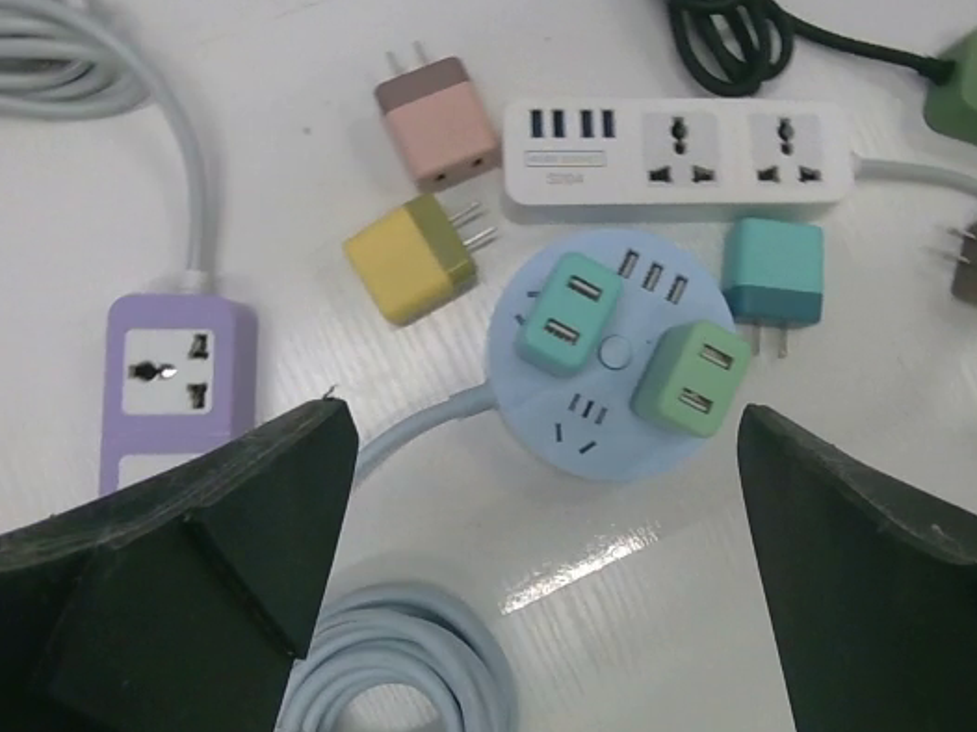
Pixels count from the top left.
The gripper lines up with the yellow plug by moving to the left.
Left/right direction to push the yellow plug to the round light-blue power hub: right.
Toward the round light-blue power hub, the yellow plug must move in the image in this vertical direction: down.
